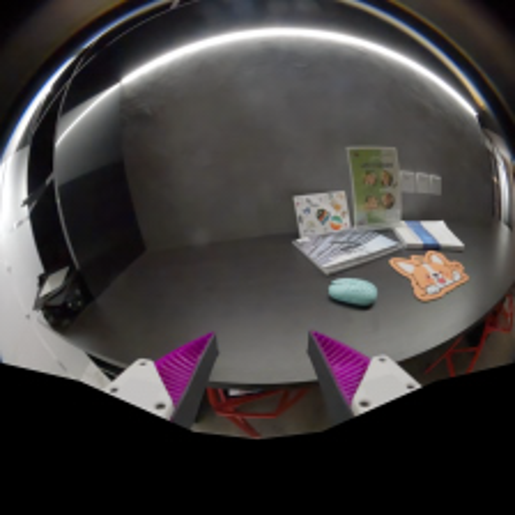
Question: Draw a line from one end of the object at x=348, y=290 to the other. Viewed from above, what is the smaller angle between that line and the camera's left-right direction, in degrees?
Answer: 31

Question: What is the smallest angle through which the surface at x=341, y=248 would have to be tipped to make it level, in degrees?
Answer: 1

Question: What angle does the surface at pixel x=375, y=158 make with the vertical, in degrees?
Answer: 0

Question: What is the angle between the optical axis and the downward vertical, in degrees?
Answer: 64

